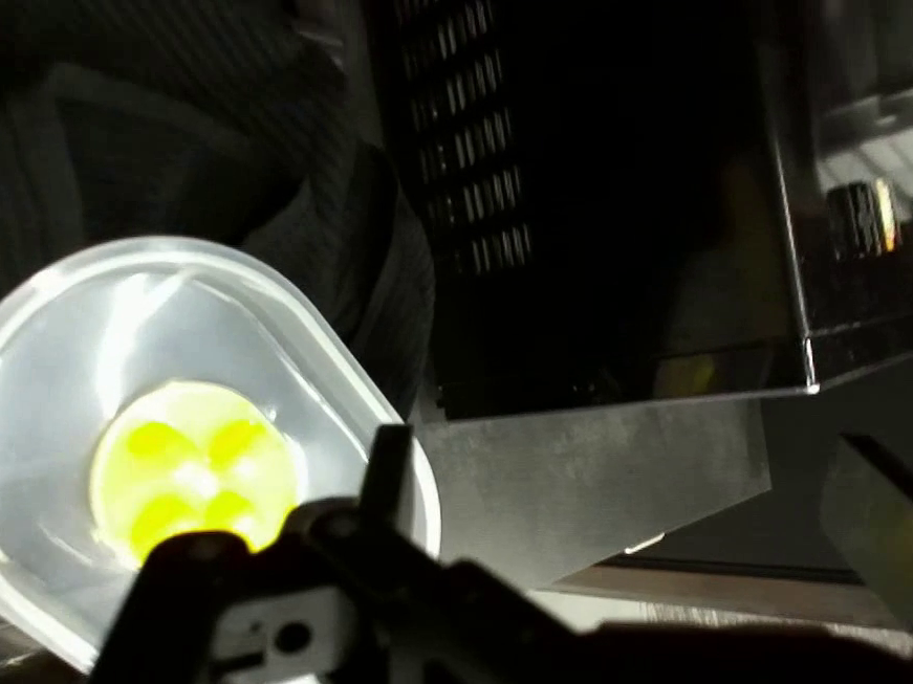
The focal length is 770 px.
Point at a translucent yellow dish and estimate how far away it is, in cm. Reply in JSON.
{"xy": [193, 459], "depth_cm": 39.0}
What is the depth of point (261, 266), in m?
0.363
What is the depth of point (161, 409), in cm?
38.1
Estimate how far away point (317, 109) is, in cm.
39.3
